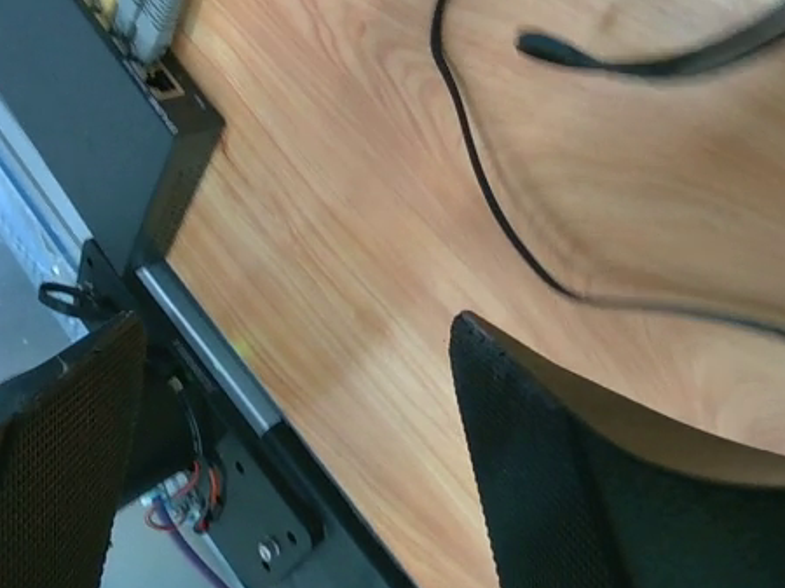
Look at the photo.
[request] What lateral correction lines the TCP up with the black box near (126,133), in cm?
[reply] About 7.1 centimeters to the left, I think.
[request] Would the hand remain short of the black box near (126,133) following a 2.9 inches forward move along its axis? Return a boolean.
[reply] true
